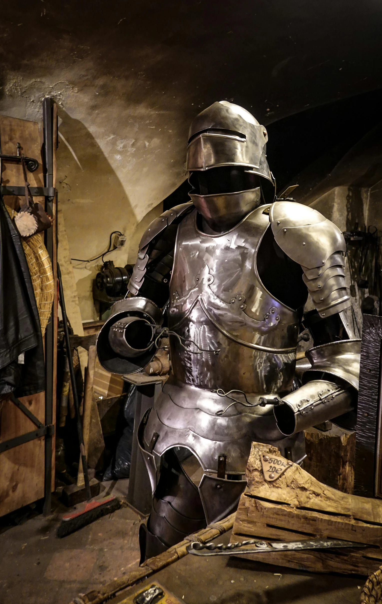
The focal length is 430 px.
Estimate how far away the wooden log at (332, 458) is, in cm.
220.7
